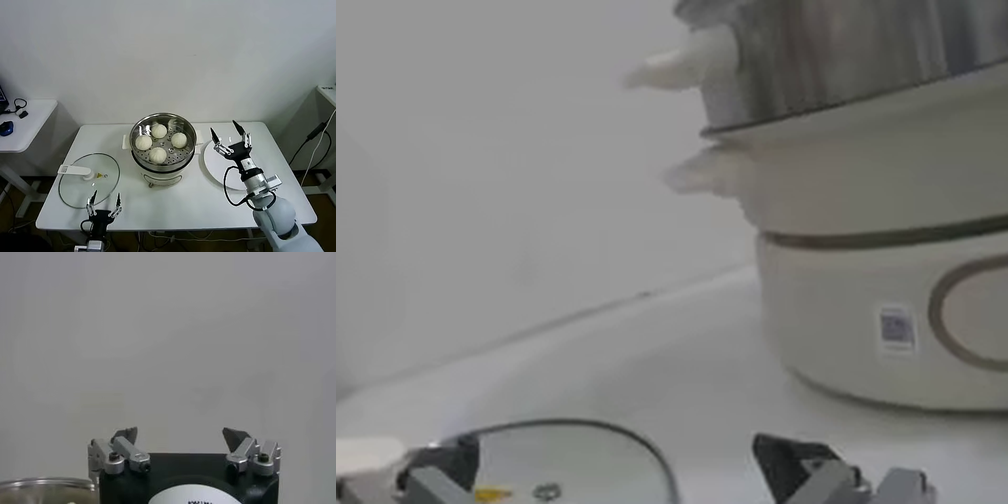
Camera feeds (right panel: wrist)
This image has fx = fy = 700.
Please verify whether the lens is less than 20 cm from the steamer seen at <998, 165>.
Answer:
no
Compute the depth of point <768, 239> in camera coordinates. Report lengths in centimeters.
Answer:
37.6 cm
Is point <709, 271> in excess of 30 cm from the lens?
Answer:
yes
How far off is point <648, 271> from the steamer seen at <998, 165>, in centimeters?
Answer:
45.7 cm
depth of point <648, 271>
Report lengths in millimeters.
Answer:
706 mm
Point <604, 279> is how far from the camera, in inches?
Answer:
27.7 in
